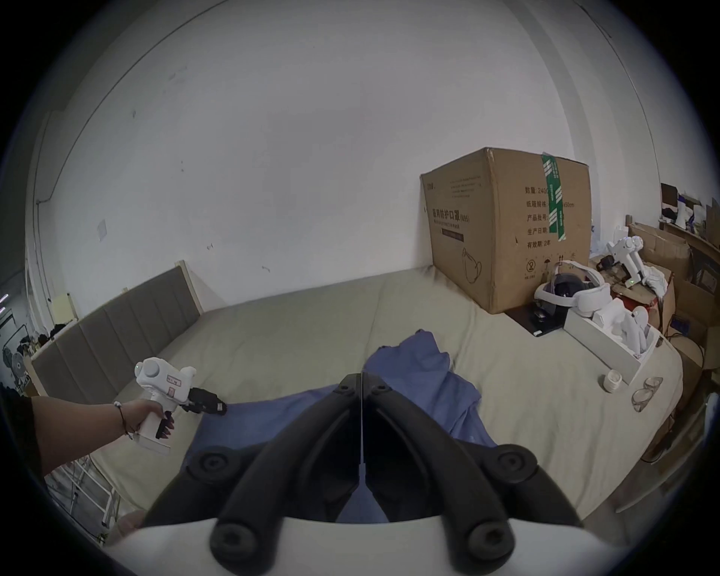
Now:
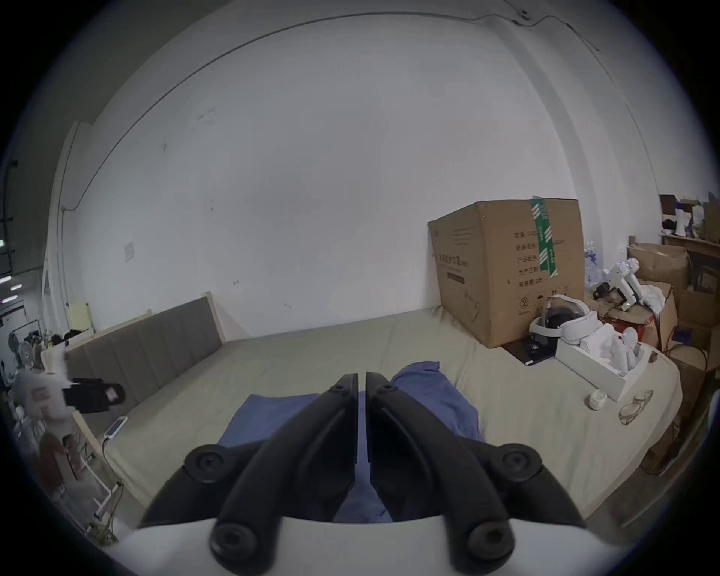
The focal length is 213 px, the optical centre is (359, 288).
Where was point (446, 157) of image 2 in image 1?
[442, 108]
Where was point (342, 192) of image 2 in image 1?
[325, 140]
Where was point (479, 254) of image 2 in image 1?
[484, 207]
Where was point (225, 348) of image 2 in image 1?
[202, 320]
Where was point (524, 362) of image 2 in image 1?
[532, 332]
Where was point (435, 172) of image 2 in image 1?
[429, 123]
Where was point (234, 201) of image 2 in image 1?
[205, 159]
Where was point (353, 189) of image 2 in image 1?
[337, 138]
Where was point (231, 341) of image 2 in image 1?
[209, 312]
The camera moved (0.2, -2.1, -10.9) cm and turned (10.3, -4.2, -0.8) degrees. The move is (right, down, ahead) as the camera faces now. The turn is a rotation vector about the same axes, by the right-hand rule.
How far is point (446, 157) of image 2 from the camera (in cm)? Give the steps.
Match in image 1: (442, 108)
Lens distortion: too large to triangulate
Estimated depth ≈ 107.9 cm
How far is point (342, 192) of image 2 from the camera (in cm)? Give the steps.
Match in image 1: (325, 140)
Lens distortion: too large to triangulate
Estimated depth ≈ 115.2 cm
